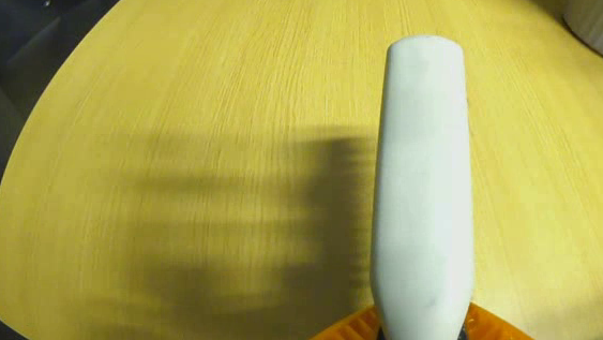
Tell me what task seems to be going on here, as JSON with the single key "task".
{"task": "holding a long white object above a table"}
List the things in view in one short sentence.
A long smooth white object, orange gripper fingers, a yellowish wooden table with a shadow on it, and part of a pale object in the top right corner are in view.
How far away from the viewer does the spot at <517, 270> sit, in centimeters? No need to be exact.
19 cm
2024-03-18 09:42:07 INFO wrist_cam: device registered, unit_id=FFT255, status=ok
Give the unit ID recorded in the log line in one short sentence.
The unit ID is FFT255.
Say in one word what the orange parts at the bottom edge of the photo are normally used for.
Gripping
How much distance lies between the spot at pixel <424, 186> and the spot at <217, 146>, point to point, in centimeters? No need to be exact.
20 cm
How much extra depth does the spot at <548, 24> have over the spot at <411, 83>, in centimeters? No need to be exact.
25 cm
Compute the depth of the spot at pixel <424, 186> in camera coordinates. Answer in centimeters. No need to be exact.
11 cm
